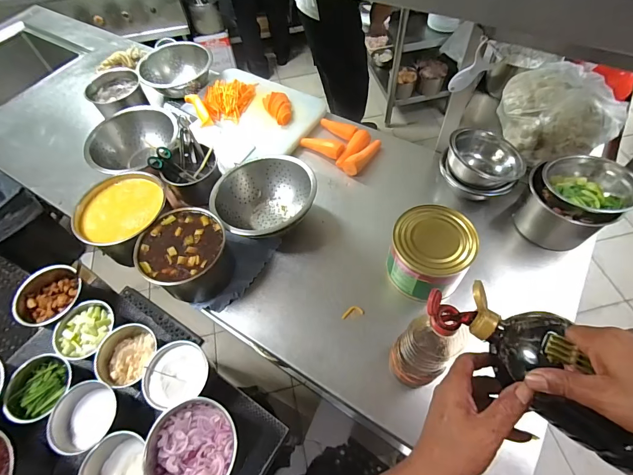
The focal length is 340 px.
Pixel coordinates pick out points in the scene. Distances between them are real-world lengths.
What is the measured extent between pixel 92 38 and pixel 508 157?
5.024ft

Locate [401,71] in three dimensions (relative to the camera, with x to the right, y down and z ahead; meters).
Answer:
(0.488, -0.956, 1.987)

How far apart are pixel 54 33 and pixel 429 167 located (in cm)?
156.2

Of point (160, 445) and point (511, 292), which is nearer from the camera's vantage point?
point (160, 445)

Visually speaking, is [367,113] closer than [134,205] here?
No

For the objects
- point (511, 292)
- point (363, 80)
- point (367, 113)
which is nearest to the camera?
point (511, 292)

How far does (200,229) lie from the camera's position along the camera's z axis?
69.9 centimetres

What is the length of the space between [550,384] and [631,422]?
0.190 feet

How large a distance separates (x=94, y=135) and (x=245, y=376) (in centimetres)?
102.9

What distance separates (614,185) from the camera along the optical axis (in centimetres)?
67.6

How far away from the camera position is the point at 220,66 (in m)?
2.39

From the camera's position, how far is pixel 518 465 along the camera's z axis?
0.54m

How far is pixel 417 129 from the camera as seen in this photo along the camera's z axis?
7.302ft

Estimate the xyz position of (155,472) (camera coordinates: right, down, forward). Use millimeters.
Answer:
(-274, 400, 587)

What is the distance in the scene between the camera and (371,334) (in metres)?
0.68

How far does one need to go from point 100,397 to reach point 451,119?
3.243ft

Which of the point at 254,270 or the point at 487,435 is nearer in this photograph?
the point at 487,435

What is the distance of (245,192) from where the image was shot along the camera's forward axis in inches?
32.99

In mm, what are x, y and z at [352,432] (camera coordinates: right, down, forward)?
(137, 748, 1324)

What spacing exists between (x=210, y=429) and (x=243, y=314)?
0.21 meters

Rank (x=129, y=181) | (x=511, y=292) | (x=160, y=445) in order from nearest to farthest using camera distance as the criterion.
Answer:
(x=160, y=445) → (x=511, y=292) → (x=129, y=181)

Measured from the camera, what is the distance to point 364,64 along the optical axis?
5.164 ft

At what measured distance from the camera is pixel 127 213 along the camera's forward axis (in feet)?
2.44
